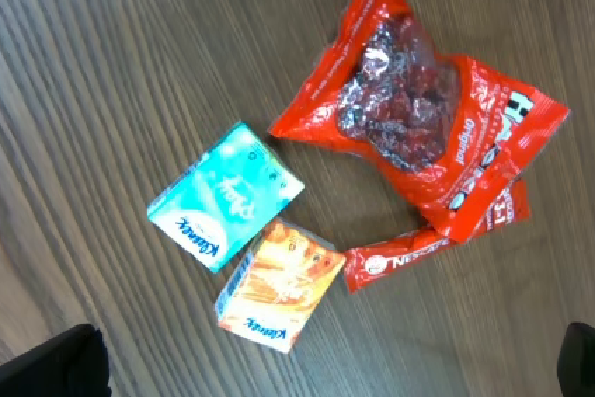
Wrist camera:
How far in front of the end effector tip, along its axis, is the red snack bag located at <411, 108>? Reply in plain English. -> The gripper's remaining advance to be level with the red snack bag located at <411, 108> is 17.9 cm.
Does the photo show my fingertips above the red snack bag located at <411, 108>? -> No.
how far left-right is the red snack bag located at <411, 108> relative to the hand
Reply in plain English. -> To line the gripper up with the red snack bag located at <411, 108>, it needs to move 4.4 cm right.
